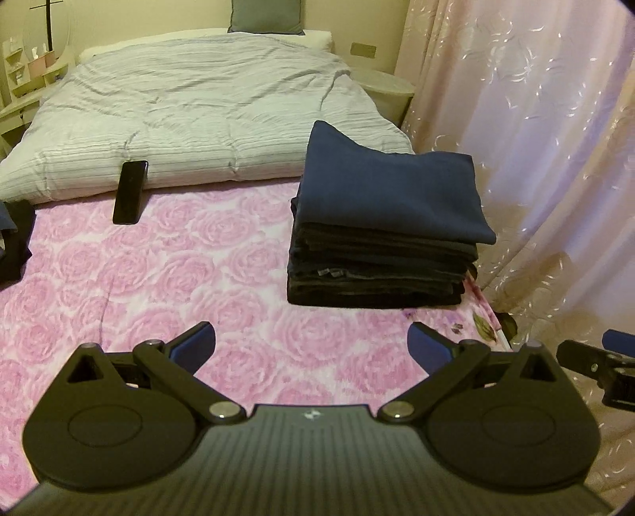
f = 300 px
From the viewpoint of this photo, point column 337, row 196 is 16.2 inches away.
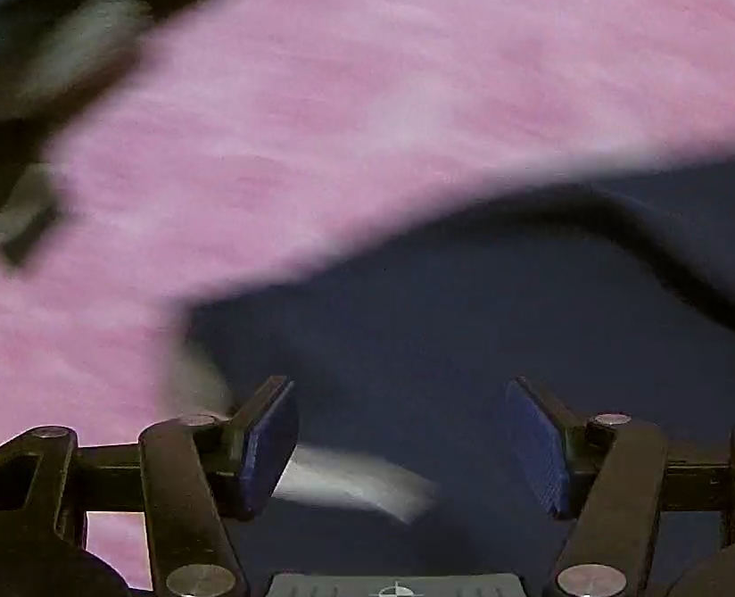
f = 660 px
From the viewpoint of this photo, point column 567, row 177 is 16.4 inches away.
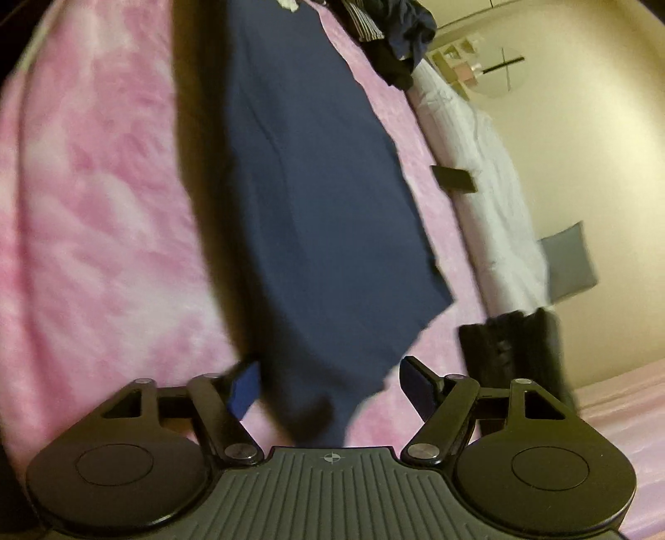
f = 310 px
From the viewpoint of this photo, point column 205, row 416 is 2.7 inches away.
